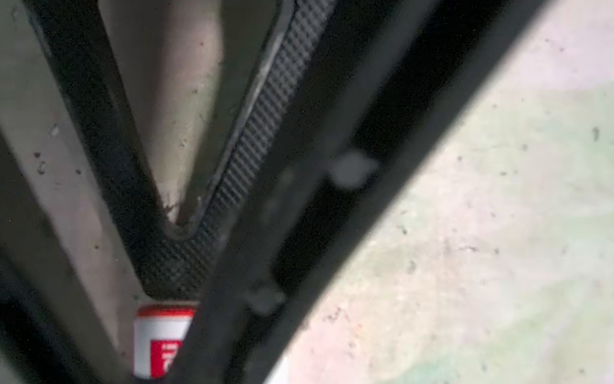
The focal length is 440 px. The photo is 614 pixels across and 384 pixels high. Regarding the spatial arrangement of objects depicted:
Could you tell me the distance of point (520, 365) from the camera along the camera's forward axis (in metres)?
0.108

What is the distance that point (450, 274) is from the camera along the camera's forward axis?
0.350 ft

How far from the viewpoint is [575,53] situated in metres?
0.114

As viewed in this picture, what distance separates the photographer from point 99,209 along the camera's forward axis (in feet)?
0.306

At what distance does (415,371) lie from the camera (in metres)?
0.104

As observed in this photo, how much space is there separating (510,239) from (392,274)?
27mm

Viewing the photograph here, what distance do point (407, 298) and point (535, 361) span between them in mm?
30

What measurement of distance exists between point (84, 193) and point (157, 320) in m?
0.033

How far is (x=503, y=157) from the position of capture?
0.361ft

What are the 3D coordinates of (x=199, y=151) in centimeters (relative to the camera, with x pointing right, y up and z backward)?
(-2.5, 0.8, -9.8)

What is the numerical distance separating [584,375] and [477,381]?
23 millimetres

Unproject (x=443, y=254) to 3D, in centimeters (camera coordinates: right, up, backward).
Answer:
(2.8, -1.3, -10.7)

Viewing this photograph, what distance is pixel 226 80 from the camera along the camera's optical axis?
100mm

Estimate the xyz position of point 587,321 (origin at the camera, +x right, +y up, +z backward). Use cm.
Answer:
(5.8, -2.6, -11.1)

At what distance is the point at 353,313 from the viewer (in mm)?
102

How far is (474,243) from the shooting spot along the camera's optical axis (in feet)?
0.354

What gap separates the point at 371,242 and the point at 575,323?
0.152 feet
